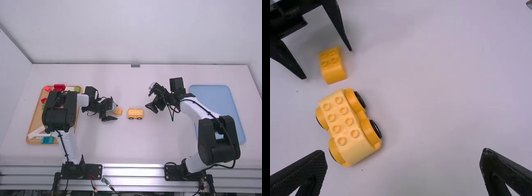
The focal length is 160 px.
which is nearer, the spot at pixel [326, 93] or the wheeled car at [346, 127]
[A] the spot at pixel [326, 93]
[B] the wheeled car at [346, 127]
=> [B]
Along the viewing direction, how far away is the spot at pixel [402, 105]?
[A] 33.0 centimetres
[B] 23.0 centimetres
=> [B]
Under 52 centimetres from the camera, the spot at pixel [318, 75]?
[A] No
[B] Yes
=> [B]
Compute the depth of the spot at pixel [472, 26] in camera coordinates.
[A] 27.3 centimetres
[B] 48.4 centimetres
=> [A]
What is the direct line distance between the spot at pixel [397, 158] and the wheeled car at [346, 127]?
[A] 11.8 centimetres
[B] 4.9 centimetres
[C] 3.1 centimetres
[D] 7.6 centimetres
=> [D]
